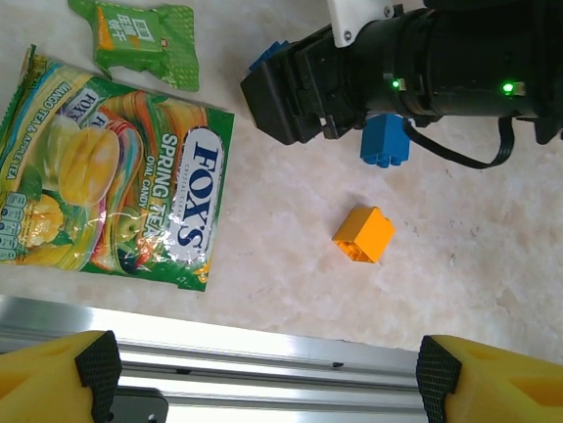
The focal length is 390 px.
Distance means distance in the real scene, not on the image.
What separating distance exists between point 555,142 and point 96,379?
2.079 ft

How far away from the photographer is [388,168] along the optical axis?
1.287 ft

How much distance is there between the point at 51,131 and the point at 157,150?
6.4cm

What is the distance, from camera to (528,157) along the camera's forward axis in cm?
50.7

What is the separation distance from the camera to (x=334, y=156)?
0.361 metres

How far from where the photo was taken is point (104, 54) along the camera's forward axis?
0.251 meters

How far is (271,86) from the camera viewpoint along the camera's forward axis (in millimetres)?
250

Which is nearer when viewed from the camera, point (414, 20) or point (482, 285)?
point (414, 20)

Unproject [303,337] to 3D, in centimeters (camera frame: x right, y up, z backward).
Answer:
(1.9, -11.0, -33.8)

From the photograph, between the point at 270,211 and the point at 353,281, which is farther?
the point at 353,281

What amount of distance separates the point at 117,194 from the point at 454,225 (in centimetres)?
35.6

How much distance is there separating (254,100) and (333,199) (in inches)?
5.00

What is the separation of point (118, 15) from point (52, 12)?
45 mm

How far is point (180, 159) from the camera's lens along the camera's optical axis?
268mm

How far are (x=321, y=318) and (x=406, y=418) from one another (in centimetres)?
15.4

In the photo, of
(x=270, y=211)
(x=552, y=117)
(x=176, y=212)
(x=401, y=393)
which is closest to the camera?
(x=552, y=117)

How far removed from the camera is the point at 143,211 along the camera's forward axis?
0.253 m

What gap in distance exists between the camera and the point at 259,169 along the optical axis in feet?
1.063

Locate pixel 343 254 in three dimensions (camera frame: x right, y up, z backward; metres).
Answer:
(0.057, -0.040, -0.362)

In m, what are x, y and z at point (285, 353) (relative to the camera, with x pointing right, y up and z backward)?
(0.003, -0.122, -0.331)

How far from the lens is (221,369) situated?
31.0cm

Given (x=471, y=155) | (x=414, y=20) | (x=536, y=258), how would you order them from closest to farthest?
1. (x=414, y=20)
2. (x=471, y=155)
3. (x=536, y=258)

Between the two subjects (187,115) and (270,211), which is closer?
(187,115)
